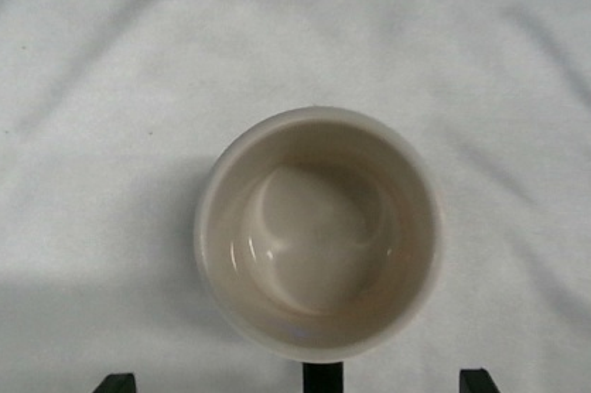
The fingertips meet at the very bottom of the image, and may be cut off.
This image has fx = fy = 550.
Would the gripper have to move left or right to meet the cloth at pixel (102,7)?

Going by the photo, left.

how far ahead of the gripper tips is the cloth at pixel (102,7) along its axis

14.5 centimetres more.

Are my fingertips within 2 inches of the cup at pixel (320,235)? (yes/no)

No

